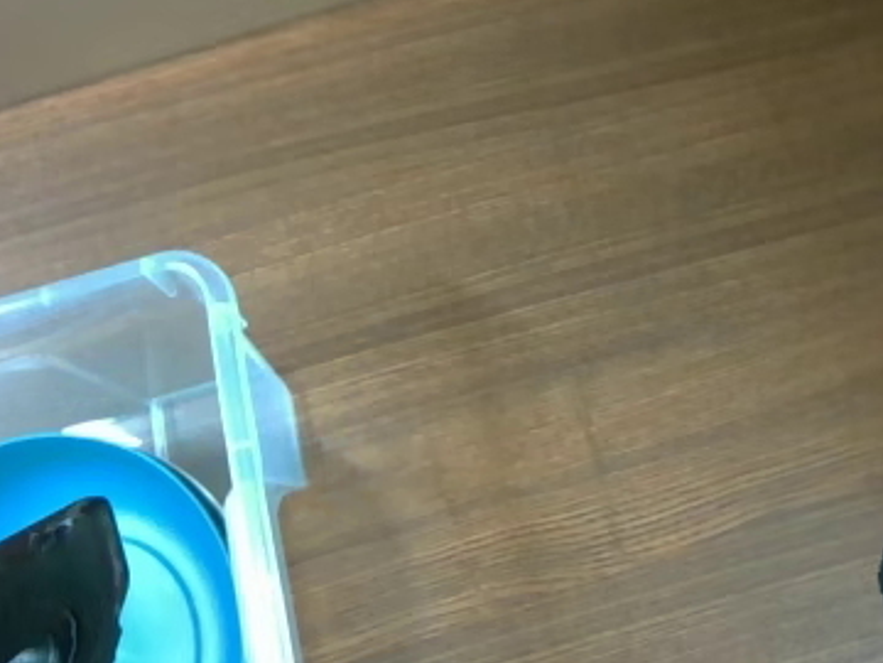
The light blue bowl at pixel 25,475 — left of the gripper or not? Yes or no?
Yes.
Gripper needs to go left or right to reach the container at pixel 106,357?
Left.
Along the gripper's forward direction, how far do the fingertips have left to the light blue bowl? A rough figure will do.
22 cm.
What's the remaining forward stroke to the container at pixel 106,357? A rough figure will do.
24 cm.
